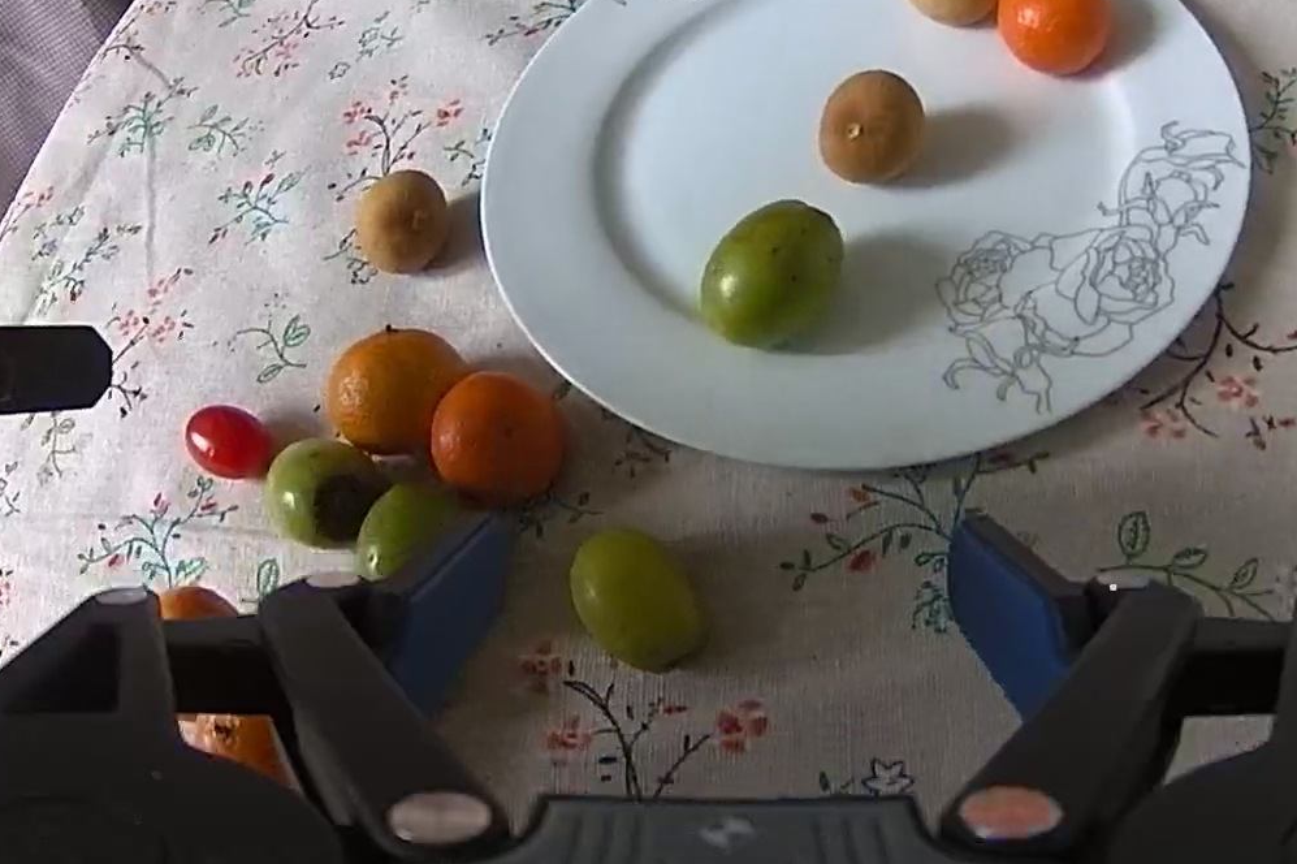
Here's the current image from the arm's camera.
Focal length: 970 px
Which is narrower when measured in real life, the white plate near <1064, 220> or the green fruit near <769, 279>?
green fruit
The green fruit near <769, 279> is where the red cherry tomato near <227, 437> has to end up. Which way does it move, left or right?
right
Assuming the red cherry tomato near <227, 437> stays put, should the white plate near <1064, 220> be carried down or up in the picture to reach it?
down
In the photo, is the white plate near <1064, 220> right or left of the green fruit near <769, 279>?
right
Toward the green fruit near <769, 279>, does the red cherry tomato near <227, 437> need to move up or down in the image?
up
